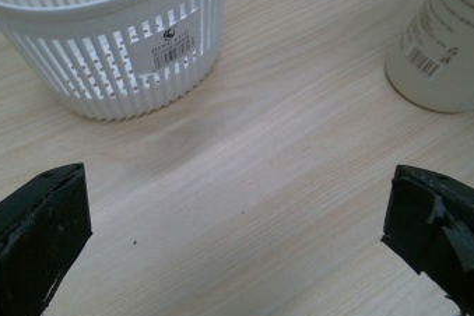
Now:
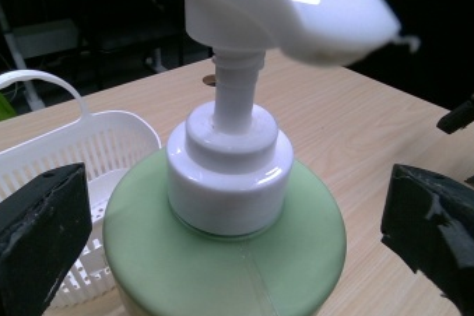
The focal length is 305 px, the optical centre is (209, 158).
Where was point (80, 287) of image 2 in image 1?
[128, 94]
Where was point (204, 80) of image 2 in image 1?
out of view
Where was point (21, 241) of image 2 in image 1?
on the gripper
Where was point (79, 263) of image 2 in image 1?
[127, 58]
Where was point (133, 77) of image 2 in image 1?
out of view
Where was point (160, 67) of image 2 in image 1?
out of view
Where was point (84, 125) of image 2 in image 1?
out of view
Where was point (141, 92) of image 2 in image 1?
out of view
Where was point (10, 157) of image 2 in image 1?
out of view
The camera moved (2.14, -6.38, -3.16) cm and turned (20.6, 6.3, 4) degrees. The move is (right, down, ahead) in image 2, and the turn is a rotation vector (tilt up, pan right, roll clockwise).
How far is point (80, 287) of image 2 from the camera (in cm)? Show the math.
Same point in image 1: (128, 94)
Lens distortion: small
Without the rotation = (128, 94) rotated by (-20.6, -6.3, -4) degrees = (91, 212)
Disparity in y = 212 - 287 = -75 px
Pixels from centre = 212 - 158 = 54 px
Depth = (focal length × move down - pixels from centre × move ahead) / disparity = (305 × (-6.38) - 54 × (-3.16)) / (-75) = (-1945.9 - (-170.64)) / (-75) = -1775.26 / (-75) = 23.7 cm
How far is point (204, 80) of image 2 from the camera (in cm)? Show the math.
Same point in image 1: out of view, so can't triangulate
Depth ≈ 56.4 cm
